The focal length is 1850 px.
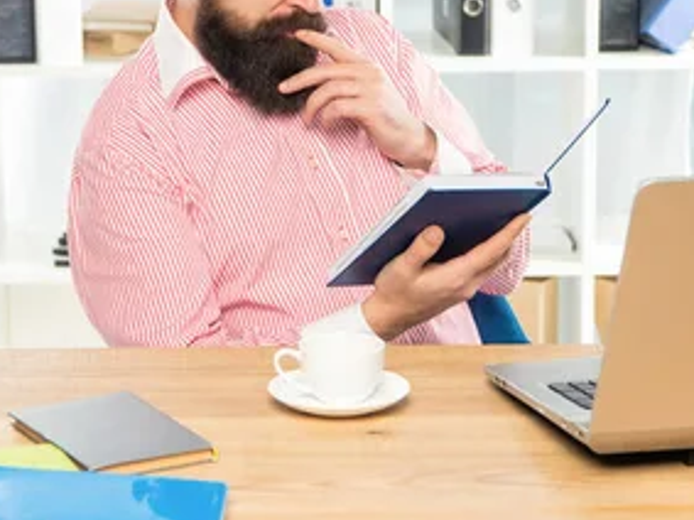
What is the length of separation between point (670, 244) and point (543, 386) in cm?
30

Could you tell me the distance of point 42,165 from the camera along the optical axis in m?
3.71

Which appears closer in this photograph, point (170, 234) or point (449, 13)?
point (170, 234)

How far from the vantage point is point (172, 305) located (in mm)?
2232

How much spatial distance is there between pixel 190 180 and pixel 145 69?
0.17m

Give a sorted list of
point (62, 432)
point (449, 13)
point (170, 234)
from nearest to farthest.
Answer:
point (62, 432), point (170, 234), point (449, 13)

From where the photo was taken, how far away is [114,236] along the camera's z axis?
229 cm

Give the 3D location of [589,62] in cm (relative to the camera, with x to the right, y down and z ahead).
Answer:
(44, -36, 337)

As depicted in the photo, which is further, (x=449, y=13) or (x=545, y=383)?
(x=449, y=13)

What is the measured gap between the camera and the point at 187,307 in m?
2.24

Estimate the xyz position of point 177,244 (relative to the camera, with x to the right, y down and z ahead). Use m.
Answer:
(-0.21, -0.02, 2.27)

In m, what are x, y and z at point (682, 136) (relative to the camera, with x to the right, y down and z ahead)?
(0.69, -0.25, 3.82)

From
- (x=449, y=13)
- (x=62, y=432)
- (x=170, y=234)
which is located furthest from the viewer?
(x=449, y=13)

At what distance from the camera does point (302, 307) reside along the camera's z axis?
238cm

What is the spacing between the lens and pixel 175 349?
1.98 metres

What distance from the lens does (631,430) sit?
161 cm

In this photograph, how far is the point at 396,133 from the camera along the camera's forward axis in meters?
2.39

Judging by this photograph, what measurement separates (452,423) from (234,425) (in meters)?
0.21

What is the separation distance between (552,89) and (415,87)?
1.19 metres

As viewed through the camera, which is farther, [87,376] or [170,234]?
[170,234]

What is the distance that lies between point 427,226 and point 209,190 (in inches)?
21.6

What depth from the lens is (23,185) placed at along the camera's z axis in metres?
3.72

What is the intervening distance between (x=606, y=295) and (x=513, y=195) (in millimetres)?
1674
